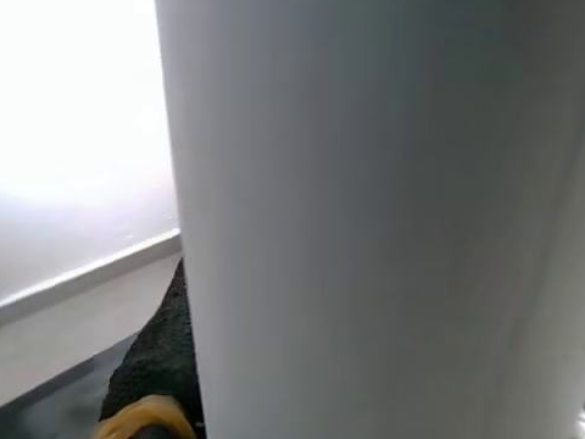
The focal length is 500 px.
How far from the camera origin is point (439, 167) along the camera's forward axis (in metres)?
0.04

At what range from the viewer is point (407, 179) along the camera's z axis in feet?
0.14

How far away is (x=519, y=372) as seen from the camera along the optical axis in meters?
0.06

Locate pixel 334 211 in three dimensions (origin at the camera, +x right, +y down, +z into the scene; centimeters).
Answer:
(0.4, -0.1, 4.7)

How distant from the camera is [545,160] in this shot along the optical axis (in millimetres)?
43

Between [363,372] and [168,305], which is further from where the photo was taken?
[168,305]

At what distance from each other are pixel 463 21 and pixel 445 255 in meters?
0.02

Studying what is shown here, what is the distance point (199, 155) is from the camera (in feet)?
0.17

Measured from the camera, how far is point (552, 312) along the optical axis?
0.169 ft

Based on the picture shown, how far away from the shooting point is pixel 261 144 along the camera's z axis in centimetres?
4.7

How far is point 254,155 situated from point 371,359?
0.081 feet

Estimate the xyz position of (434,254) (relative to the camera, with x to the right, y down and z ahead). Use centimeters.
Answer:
(1.4, 0.3, 4.7)

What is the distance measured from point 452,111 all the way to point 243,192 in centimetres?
2.1

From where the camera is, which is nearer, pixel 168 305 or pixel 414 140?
pixel 414 140

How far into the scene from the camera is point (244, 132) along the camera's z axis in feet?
0.15

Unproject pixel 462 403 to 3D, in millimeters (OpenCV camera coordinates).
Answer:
(19, 21, 55)

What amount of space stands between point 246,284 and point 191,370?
0.02m

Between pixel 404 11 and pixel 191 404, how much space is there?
0.05 metres

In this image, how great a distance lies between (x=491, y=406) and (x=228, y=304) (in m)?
0.03

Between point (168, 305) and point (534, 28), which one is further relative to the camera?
point (168, 305)

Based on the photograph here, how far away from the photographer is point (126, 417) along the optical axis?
0.06 m
